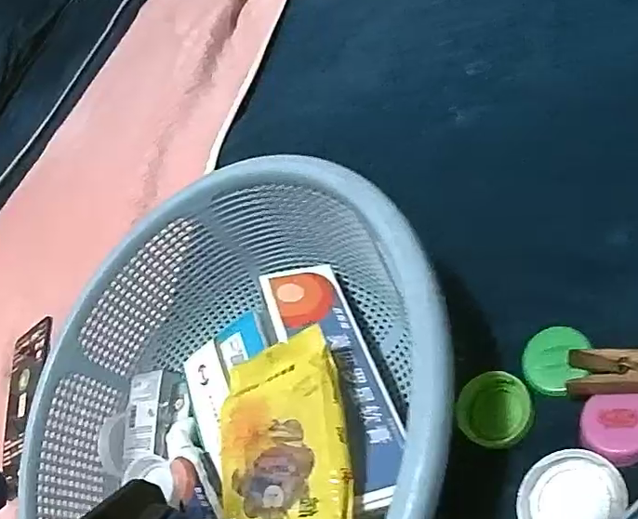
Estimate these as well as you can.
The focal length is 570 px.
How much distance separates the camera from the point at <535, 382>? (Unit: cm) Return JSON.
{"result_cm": 20.6}
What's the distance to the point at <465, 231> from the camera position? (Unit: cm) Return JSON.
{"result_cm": 27.9}
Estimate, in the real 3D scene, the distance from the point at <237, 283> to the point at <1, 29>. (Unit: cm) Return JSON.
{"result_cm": 83.4}
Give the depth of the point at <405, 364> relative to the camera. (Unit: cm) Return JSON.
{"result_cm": 25.5}
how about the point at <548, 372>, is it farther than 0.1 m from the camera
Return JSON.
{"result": true}
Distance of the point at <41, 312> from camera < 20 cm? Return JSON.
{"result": false}
